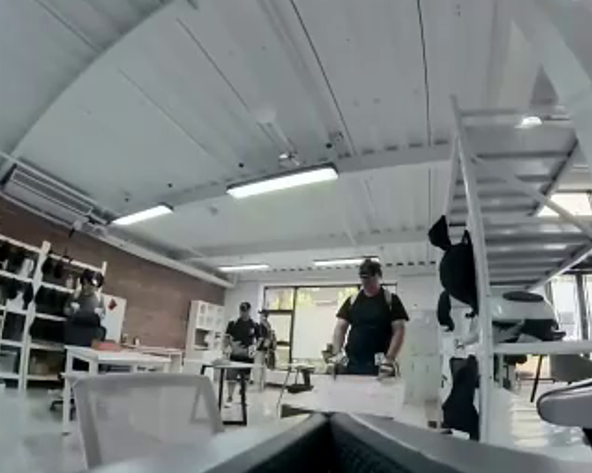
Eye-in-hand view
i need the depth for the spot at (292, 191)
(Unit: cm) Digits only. 367.2
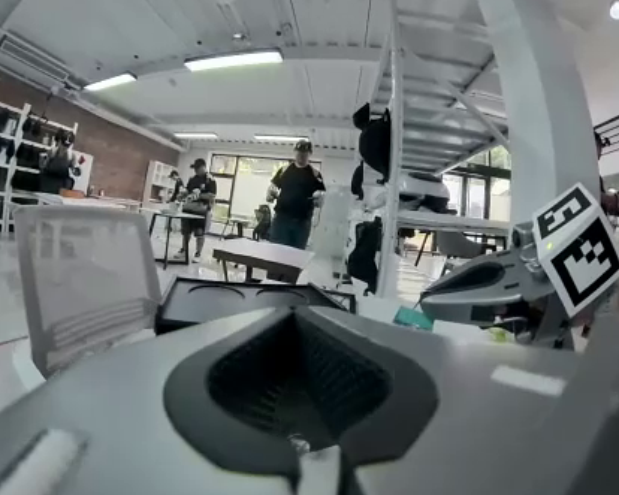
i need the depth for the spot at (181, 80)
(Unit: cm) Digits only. 266.7
